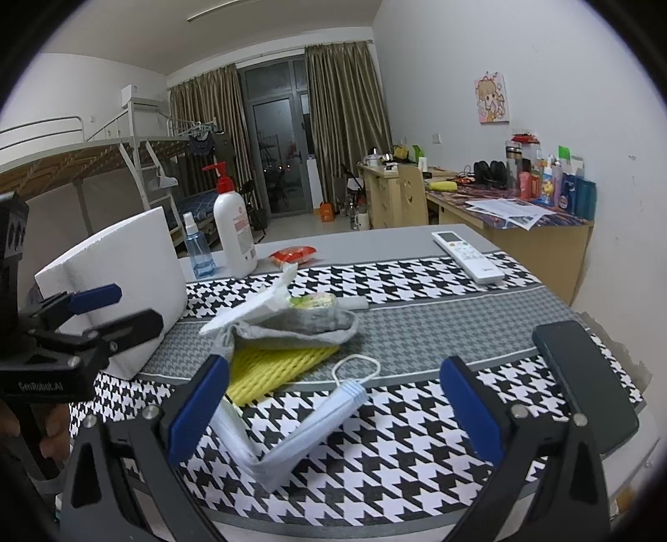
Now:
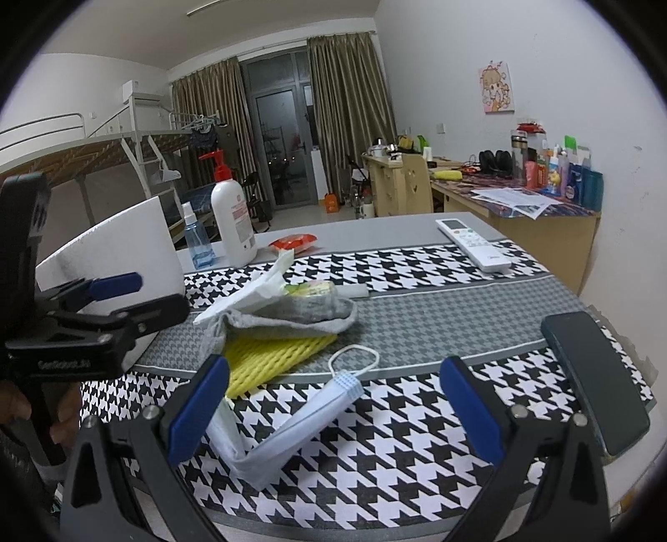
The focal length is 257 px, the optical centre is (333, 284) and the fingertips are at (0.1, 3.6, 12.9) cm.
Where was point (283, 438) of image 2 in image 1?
[295, 443]
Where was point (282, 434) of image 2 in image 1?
[294, 439]
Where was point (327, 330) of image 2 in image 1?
[331, 341]
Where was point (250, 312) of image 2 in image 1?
[257, 323]
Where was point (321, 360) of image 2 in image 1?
[324, 368]
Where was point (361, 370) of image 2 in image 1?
[364, 378]
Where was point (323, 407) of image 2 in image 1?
[331, 413]
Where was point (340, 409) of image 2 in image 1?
[347, 415]
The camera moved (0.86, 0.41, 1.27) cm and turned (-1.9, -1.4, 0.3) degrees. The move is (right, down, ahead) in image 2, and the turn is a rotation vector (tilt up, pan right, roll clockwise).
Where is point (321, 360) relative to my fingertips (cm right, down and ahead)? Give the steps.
Match in image 1: (324, 368)
Lens distortion: small
Without the rotation = (324, 368) rotated by (1.9, 1.4, -0.3) degrees = (331, 359)
Shift in x = 331 − 321 = 10 px
Pixels from centre = 331 − 333 = -2 px
Depth = (focal length × move right − pixels from centre × move ahead) / shift = (257 × 0.86 − (-2) × 1.27) / 10 = (221.02 − (-2.54)) / 10 = 223.56 / 10 = 22.4 cm
Right of the camera ≈ -1.1 cm
Down from the camera ≈ 6.8 cm
From the fingertips = (right, down, depth) − fingertips = (-1.1, 6.8, 22.4) − (0.1, 3.6, 12.9) = (-1.2, 3.2, 9.5) cm
Is that point where the fingertips would close? no
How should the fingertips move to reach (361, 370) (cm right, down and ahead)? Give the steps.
Match in image 1: (364, 378)
Lens distortion: small
Without the rotation = (364, 378) rotated by (1.9, 1.4, -0.3) degrees = (370, 369)
Shift in x = 370 − 361 = 9 px, too small to triangulate
Depth by eye ≈ 20.1 cm
Right of the camera ≈ 2.2 cm
Down from the camera ≈ 7.0 cm
From the fingertips = (right, down, depth) − fingertips = (2.2, 7.0, 20.1) − (0.1, 3.6, 12.9) = (2.1, 3.4, 7.2) cm
Is that point where the fingertips would close? no
